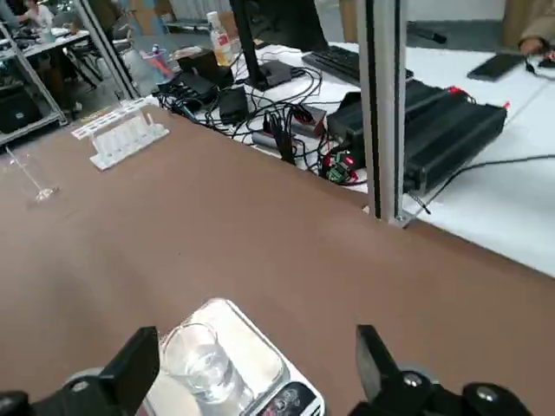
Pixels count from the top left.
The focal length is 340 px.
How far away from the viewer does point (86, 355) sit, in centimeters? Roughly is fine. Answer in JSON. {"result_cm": 47}
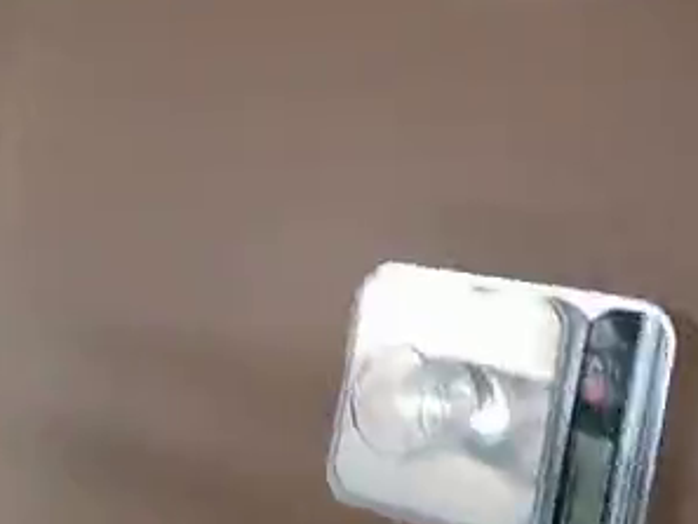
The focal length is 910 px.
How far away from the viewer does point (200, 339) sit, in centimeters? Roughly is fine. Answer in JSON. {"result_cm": 71}
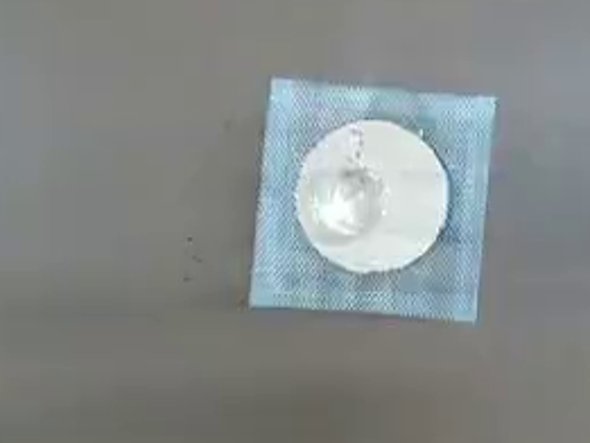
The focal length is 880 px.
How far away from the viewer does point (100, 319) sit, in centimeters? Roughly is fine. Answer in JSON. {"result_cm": 64}
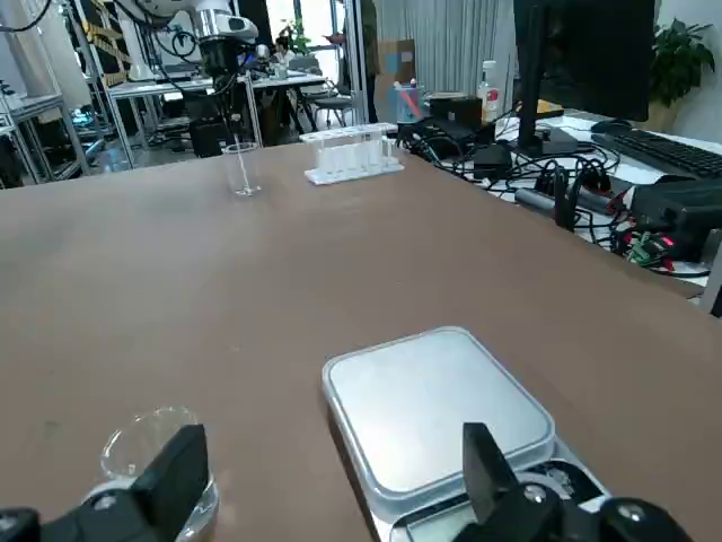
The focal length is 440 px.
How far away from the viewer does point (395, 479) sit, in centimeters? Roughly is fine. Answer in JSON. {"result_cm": 28}
